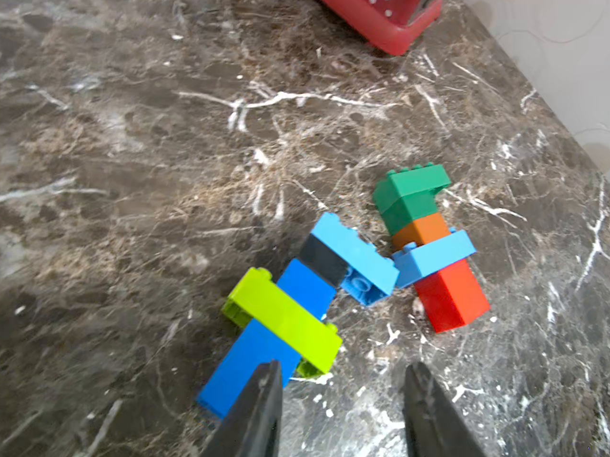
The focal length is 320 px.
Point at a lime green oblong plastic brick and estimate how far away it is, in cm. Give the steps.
Location: (260, 300)
Endpoints: (235, 287), (339, 347)
Size in the image = √((339 − 235)² + (347 − 287)²) = 120 px
True size ≈ 6.4 cm
Depth = focal length × true size ÷ size in the image = 320 × 6.4 ÷ 120 = 17.1 cm
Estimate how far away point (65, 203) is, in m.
0.179
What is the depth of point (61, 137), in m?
0.193
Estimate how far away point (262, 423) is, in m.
0.074
